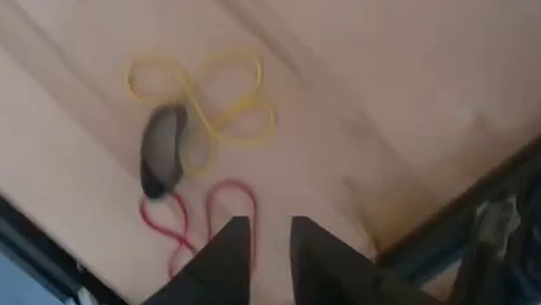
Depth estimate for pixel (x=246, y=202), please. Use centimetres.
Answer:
24.2
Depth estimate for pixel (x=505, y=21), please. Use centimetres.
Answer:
22.1
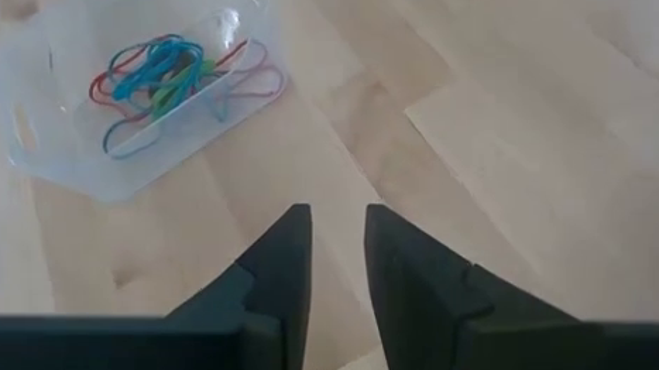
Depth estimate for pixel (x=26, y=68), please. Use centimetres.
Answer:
41.6
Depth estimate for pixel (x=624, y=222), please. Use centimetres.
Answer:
27.2
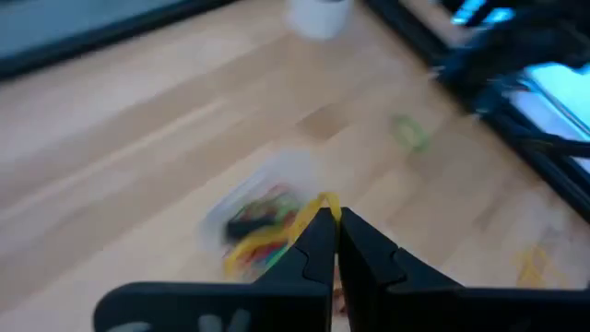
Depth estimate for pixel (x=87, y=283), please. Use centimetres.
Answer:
29.6
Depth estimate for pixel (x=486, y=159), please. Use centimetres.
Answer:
50.6
